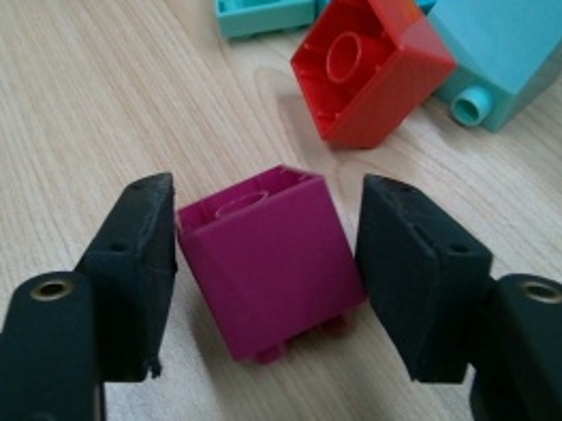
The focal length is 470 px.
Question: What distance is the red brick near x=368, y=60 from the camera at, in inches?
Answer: 4.5 in

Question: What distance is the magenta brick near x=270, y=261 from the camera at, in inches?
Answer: 3.3 in

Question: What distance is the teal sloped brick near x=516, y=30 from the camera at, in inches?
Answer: 4.4 in

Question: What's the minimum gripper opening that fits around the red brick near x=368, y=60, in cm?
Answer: 3.7 cm

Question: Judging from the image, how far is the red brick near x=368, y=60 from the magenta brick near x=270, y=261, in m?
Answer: 0.060 m

